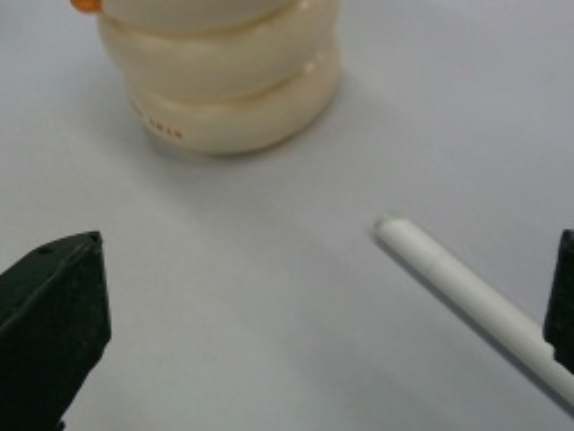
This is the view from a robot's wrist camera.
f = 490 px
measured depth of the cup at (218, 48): 6.9 in.
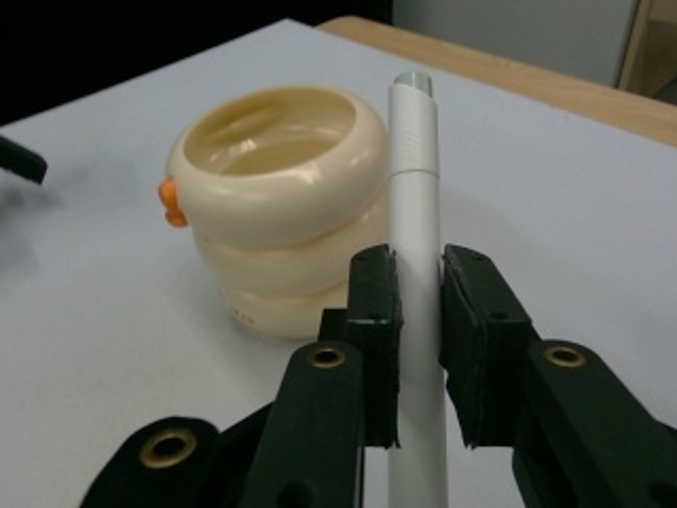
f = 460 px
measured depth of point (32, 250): 13.4 in.
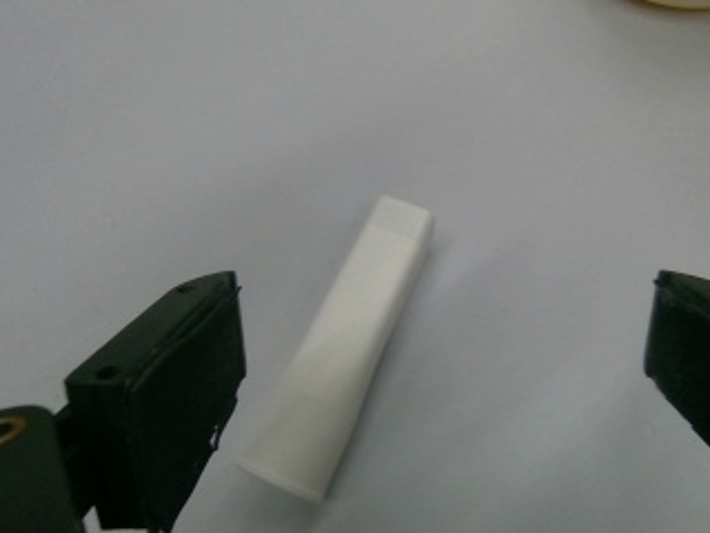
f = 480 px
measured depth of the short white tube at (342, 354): 5.2 in.
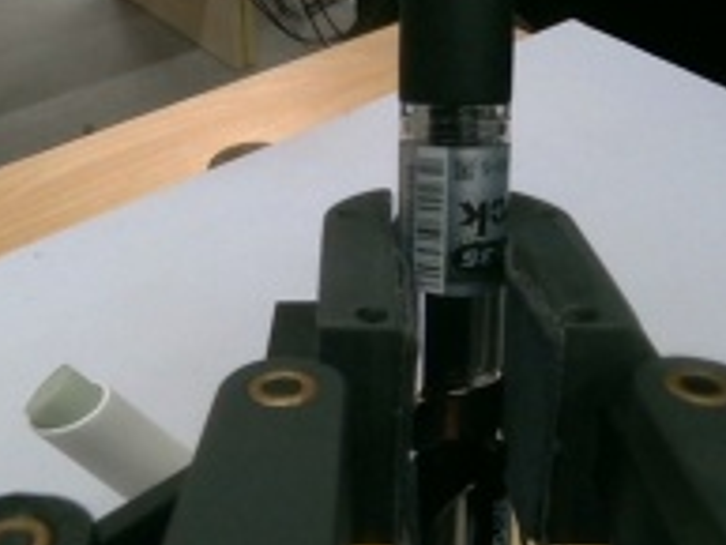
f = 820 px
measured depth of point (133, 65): 67.6 in.
